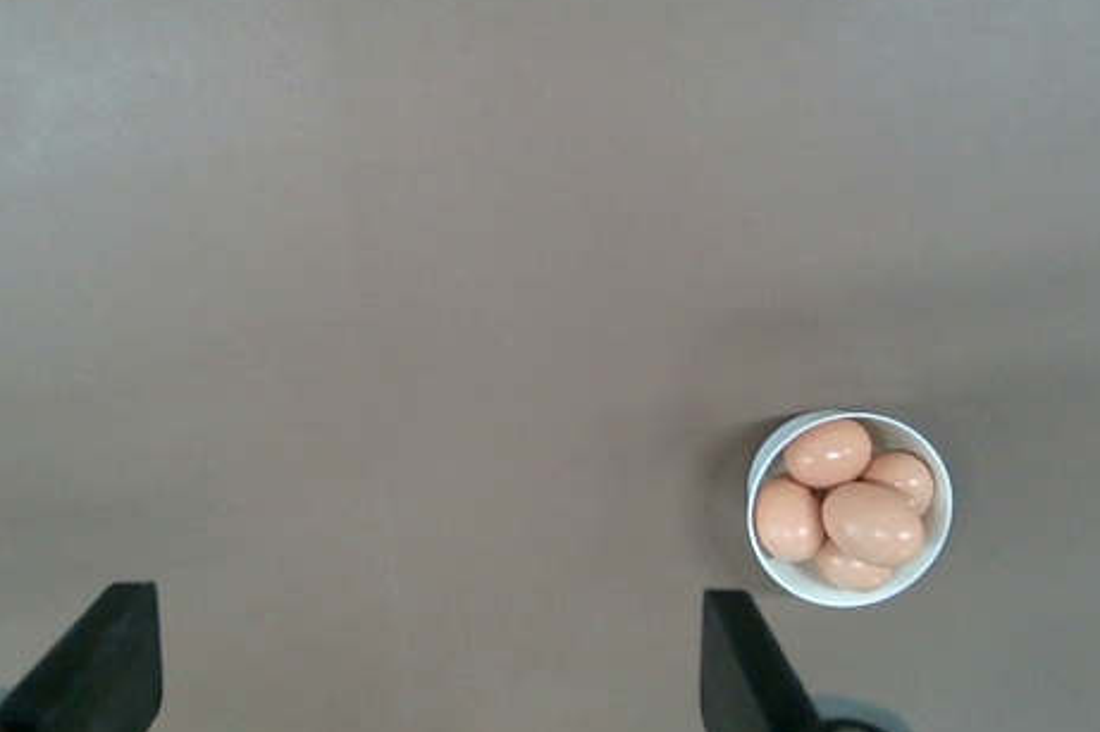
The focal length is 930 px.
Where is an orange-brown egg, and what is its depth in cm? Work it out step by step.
Pixel: (788, 513)
Endpoints: (780, 477), (795, 561)
Size in pixels = sqrt((795 - 780)**2 + (561 - 477)**2) = 85 px
Real size ~ 4.8 cm
Depth = focal length * real size / size in pixels = 930 * 4.8 / 85 = 52.5 cm
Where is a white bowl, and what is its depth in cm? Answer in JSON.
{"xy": [805, 580], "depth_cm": 54.3}
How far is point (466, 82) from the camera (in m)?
0.54
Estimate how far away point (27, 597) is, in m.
0.59
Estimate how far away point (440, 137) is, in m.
0.55
